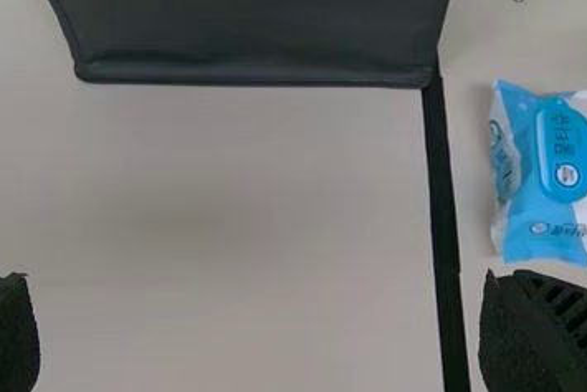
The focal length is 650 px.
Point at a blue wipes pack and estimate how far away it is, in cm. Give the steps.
Position in the image: (556, 196)
Edges: (555, 95), (558, 259)
Size in pixels = √((558 − 555)² + (259 − 95)²) = 164 px
Actual size ≈ 11.9 cm
Distance from the camera = focal length × actual size / size in pixels = 650 × 11.9 / 164 = 47.2 cm
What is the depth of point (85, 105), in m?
0.53
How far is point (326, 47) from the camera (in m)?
0.51
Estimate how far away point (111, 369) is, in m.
0.44
